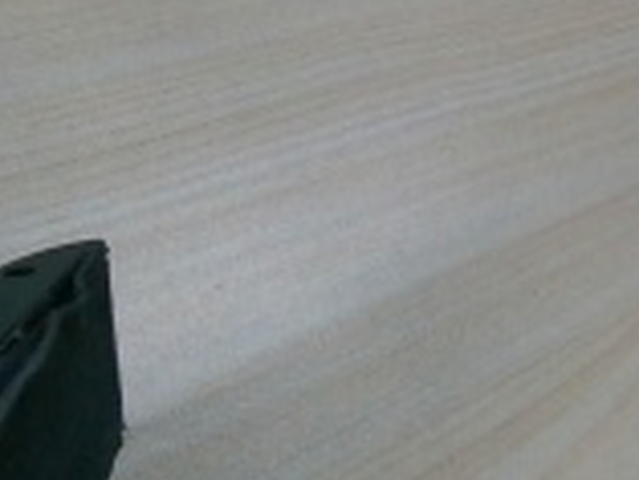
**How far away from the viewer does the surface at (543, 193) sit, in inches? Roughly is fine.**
7 in.

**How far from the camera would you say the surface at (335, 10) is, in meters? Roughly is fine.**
0.18 m.

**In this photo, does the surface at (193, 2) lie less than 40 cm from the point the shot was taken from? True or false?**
True.

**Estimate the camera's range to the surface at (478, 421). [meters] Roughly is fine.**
0.15 m.

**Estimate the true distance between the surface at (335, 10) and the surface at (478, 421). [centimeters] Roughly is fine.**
9 cm.

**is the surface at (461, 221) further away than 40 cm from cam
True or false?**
False.

